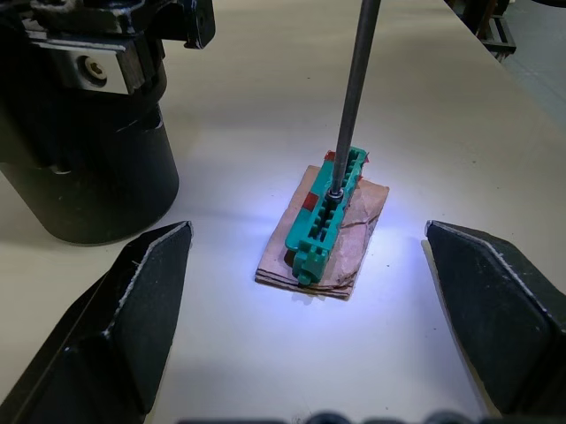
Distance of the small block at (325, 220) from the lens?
around 3.8 inches

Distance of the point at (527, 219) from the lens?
around 4.5 inches

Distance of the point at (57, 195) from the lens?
around 3.6 inches

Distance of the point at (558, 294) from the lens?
around 2.4 inches

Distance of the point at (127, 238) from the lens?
around 4.3 inches

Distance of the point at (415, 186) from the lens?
around 4.9 inches

